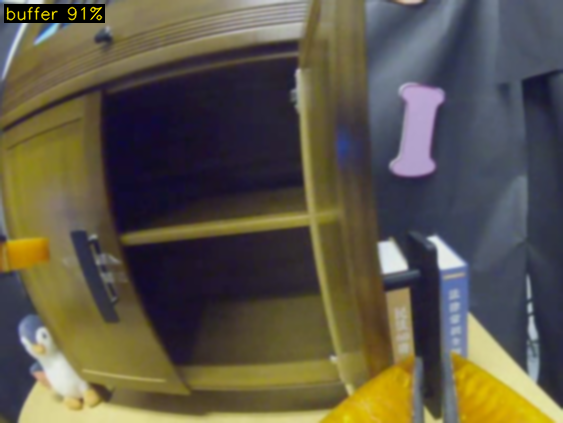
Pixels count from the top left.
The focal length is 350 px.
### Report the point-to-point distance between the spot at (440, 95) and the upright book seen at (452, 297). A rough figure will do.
14 inches

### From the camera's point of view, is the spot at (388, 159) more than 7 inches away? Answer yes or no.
Yes

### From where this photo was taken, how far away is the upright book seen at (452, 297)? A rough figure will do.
6 inches

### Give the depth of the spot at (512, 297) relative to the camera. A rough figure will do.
17 inches

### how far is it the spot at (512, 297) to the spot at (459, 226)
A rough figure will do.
7 inches

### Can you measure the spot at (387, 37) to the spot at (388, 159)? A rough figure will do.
8 inches

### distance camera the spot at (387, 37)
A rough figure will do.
16 inches

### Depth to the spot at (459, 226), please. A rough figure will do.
17 inches

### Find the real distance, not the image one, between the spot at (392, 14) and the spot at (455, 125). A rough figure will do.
8 inches

